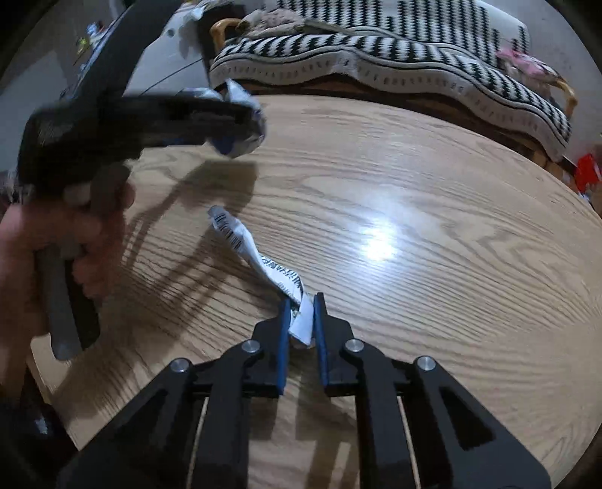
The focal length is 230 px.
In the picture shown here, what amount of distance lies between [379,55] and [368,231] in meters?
0.805

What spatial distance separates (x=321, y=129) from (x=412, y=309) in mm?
213

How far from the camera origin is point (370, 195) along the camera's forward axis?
0.585ft

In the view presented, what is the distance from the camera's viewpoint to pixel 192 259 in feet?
0.527

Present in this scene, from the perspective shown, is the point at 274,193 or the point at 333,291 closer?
the point at 333,291

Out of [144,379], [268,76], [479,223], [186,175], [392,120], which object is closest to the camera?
[144,379]

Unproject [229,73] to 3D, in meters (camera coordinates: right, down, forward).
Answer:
(-0.326, -0.773, 0.781)

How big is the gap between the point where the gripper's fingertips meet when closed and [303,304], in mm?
13

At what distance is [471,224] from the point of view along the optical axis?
15.3cm

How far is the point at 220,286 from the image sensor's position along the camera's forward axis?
14.7cm

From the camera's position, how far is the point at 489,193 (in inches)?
6.71

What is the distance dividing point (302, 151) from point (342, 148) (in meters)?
0.041

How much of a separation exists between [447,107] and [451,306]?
851mm

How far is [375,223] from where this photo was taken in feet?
0.533

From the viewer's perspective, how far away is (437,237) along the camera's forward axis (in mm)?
151

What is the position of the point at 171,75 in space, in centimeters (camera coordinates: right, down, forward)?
(-80.9, -105.5, 96.3)

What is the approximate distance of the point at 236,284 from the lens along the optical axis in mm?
146

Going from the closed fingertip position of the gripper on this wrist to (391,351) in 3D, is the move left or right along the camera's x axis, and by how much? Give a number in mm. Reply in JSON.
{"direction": "right", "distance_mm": 50}

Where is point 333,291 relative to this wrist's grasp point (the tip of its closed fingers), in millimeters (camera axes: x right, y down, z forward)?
(18, -9, 9)

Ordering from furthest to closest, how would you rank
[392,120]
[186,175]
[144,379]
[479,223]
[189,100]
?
1. [392,120]
2. [186,175]
3. [479,223]
4. [144,379]
5. [189,100]

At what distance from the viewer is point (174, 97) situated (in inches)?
3.11

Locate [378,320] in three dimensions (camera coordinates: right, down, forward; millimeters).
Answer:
(45, 44, 125)

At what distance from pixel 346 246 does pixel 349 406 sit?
0.332 ft

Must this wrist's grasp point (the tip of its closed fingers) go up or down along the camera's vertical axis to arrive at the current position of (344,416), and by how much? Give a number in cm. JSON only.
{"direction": "down", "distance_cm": 5.5}

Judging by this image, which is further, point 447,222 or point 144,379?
point 447,222

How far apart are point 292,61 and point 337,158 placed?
2.571ft

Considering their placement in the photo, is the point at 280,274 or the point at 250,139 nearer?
the point at 280,274
